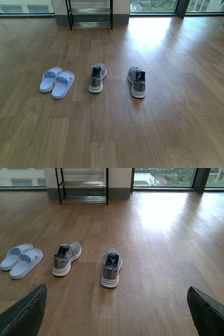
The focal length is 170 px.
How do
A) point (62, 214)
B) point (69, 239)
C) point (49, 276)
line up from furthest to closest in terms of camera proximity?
point (62, 214) → point (69, 239) → point (49, 276)

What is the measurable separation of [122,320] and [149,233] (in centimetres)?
73.3

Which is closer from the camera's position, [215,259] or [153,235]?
[215,259]

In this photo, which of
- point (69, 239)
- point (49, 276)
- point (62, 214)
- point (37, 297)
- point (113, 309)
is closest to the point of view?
point (37, 297)

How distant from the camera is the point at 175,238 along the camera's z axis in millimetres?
1180

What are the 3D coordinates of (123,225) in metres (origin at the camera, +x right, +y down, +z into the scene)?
(0.091, -0.203, 1.321)

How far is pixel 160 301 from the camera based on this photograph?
0.723m

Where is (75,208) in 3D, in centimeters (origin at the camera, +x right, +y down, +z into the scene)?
(-35.6, -41.9, 162.7)

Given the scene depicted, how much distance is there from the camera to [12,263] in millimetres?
866

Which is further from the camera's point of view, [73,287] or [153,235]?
[153,235]

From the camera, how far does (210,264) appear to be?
942 mm

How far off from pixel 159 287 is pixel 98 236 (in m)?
0.567

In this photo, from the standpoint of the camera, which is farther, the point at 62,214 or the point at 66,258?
the point at 62,214

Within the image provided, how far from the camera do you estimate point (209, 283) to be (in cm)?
82.1

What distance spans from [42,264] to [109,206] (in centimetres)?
100.9

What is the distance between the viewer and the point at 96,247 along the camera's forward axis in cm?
105.5

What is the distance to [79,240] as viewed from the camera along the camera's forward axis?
3.680 feet

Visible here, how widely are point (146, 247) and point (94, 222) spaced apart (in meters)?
0.508

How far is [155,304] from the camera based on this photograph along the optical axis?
70.7 cm

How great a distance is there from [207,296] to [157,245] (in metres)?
1.039

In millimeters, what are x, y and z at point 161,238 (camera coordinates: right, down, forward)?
(337, -91, 1170)

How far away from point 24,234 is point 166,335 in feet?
3.566

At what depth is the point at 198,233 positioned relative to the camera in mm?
1237
